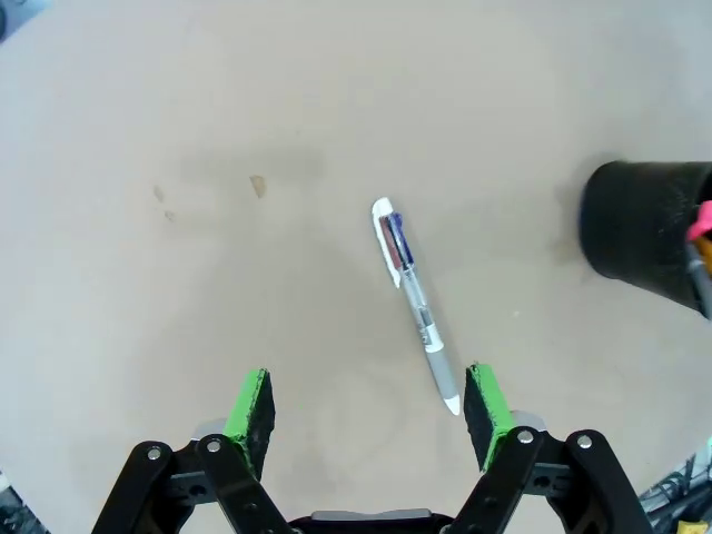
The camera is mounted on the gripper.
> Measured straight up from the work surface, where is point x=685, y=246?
9.4 cm
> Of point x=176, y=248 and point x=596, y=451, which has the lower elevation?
point x=176, y=248
